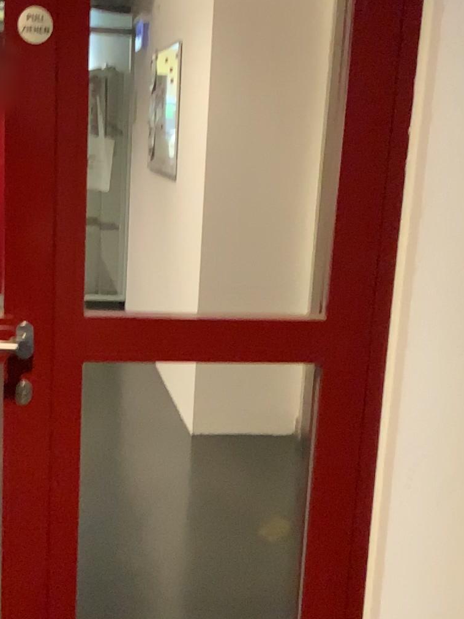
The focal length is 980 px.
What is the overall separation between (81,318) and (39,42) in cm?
50

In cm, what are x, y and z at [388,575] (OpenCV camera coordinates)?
(32, 55, 201)

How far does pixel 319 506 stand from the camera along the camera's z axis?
200 cm

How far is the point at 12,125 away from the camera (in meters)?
1.75

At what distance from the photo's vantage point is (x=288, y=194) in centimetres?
459

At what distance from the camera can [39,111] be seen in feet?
5.69

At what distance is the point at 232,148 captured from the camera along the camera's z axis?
457cm

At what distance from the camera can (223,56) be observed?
4491 mm

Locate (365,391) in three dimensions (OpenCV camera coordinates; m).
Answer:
(0.27, 0.17, 1.97)

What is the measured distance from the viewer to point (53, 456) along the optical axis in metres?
1.86

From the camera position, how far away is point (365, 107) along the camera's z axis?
72.9 inches

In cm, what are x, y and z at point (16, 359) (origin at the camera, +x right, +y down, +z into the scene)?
(-41, 9, 182)

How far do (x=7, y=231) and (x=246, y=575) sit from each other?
186 centimetres

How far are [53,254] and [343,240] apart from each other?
56 centimetres

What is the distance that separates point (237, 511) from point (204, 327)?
78.2 inches

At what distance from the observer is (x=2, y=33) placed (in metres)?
1.71
